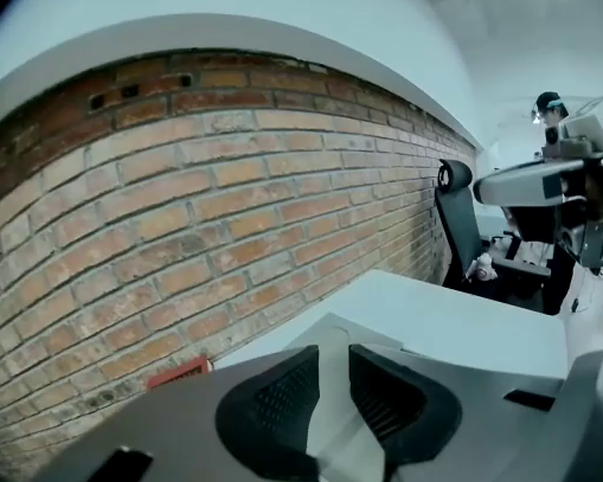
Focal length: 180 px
The segment joining the surface at (299, 316) and the surface at (210, 351) has a length of 24.0 centimeters.
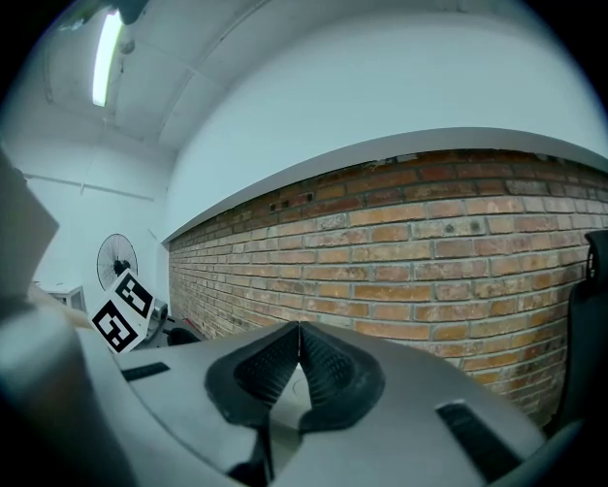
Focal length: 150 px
The segment joining the surface at (182, 217) and the surface at (332, 211) has a length of 121.1 centimeters.
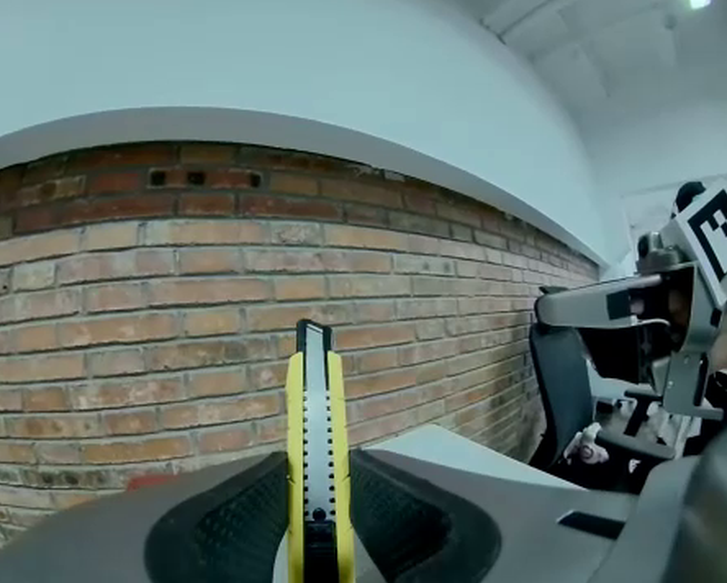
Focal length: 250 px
The segment joining the surface at (501, 156) and the surface at (537, 420) has a length of 119.4 centimeters.
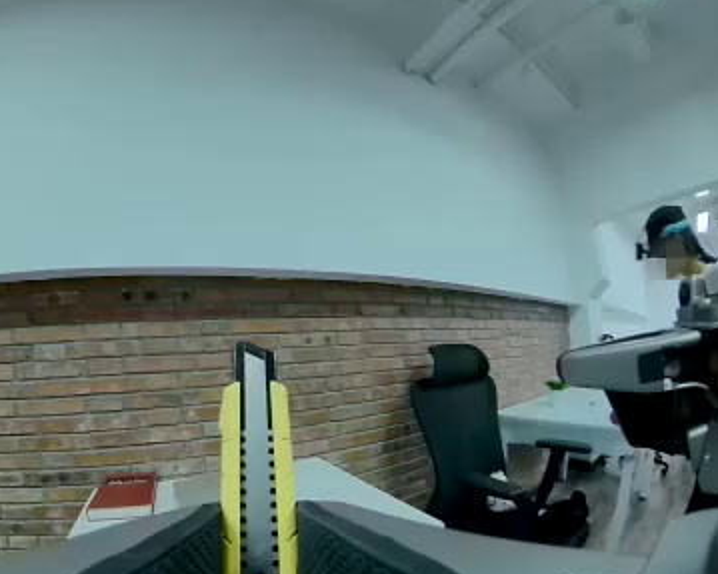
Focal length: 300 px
The segment joining the surface at (243, 241) and the surface at (385, 271) has a length of 55.0 centimeters.
